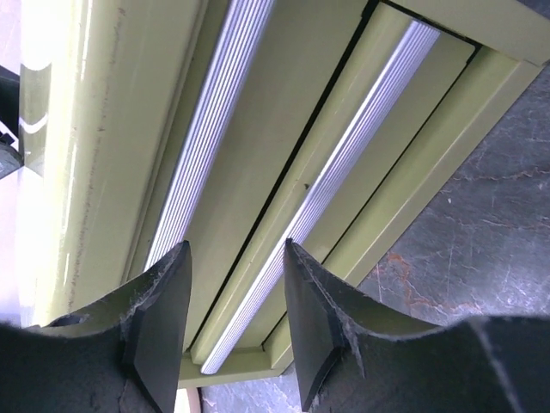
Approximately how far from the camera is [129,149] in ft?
0.385

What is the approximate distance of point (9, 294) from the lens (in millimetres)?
834

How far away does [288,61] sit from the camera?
0.138m

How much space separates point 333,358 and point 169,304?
0.048 m

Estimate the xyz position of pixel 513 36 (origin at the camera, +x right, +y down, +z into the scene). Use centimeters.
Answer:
(8.8, -6.3, 14.6)

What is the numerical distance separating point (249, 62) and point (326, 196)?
74 mm

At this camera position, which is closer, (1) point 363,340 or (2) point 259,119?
(1) point 363,340

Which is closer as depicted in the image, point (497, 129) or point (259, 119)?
point (259, 119)

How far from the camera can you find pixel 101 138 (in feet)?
0.364

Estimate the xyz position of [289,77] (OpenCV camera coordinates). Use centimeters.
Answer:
(0.5, -4.9, 14.3)

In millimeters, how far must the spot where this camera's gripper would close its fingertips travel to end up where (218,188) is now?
32

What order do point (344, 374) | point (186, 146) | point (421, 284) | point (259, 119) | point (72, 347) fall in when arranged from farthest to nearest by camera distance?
point (421, 284)
point (259, 119)
point (186, 146)
point (344, 374)
point (72, 347)

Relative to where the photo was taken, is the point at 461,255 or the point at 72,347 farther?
the point at 461,255

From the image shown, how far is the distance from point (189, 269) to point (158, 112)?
0.187ft

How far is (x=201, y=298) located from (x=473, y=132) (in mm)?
164

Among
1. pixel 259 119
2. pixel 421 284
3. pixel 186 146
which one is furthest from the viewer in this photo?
pixel 421 284

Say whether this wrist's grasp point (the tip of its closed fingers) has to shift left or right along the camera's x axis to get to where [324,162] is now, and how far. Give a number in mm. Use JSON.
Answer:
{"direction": "right", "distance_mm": 37}

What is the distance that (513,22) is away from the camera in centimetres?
14.2

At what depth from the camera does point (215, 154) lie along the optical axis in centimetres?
13.7

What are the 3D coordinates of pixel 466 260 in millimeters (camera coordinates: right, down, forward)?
(90, 25, 184)

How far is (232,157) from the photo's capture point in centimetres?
15.8

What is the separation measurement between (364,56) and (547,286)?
11.5 centimetres

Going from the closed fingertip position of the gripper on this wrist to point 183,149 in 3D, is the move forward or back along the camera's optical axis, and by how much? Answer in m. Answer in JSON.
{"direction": "back", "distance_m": 0.019}

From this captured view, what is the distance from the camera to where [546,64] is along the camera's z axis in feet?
0.536

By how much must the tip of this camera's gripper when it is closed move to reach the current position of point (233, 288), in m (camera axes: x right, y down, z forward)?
(-0.008, 0.029, 0.062)

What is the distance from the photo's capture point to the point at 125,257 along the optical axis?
149mm

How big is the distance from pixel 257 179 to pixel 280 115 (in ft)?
0.107
